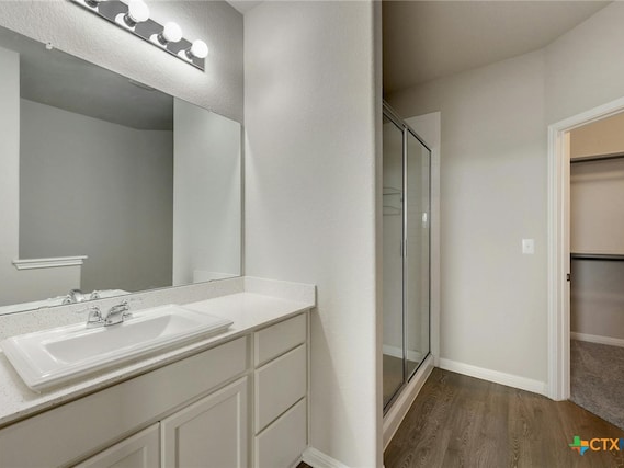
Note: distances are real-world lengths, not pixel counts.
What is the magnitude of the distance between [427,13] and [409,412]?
2.63m

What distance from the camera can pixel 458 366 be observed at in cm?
263

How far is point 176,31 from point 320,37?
2.41 feet

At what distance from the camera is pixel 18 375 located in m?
0.87

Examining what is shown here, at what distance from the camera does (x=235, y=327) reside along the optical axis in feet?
4.13

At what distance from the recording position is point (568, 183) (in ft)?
7.17

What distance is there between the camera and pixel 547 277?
7.32ft

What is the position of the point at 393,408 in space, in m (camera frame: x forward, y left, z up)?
(1.92, -0.52, -1.11)

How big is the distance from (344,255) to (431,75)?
2104mm

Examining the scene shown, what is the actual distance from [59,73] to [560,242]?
120 inches

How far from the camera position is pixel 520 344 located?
7.82 feet

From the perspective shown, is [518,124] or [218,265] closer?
[218,265]

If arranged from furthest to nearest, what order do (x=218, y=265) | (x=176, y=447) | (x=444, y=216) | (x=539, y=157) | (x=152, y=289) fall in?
(x=444, y=216), (x=539, y=157), (x=218, y=265), (x=152, y=289), (x=176, y=447)

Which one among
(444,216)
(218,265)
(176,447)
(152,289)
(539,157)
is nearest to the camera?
(176,447)

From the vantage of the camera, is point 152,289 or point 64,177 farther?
point 152,289

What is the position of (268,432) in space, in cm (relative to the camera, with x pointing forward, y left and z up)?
(137, 20, -90)

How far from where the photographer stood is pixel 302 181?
1.67 meters

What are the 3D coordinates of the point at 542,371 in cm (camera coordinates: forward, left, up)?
(229, -175, -104)

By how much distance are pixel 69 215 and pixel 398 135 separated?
6.34ft

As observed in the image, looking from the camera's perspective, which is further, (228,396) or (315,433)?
(315,433)

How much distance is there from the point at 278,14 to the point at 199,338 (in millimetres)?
1827

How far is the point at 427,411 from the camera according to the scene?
2069 millimetres

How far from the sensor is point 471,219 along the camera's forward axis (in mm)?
2591
